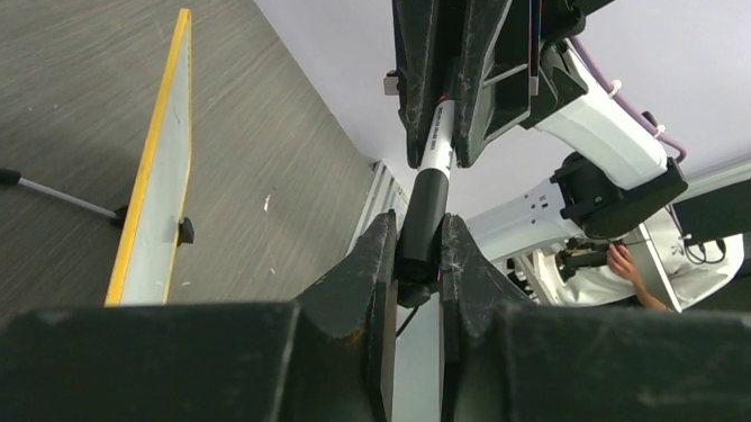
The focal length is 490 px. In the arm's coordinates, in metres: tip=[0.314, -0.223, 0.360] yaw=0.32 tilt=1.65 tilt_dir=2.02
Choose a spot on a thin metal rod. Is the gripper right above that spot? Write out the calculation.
Thin metal rod: at (26, 182)
Spot straight below the gripper: (413, 218)
Error right in the picture: about -0.043 m
Error up in the picture: about 0.171 m
Picture right, in the arm's axes = (cos(yaw), sin(yaw)) = (cos(0.32), sin(0.32)) = (0.949, 0.315)
Picture up, in the arm's axes = (-sin(yaw), cos(yaw)) = (-0.315, 0.949)
Move = error right * picture right + error up * picture up = -0.043 * (0.949, 0.315) + 0.171 * (-0.315, 0.949) = (-0.095, 0.149) m
Goal = tip + move = (0.314, -0.223) + (-0.095, 0.149) = (0.219, -0.074) m
Distance to move = sqrt((-0.095)^2 + 0.149^2) = 0.177 m
Lined up (within 0.02 m)? 0.177 >= 0.02, so no
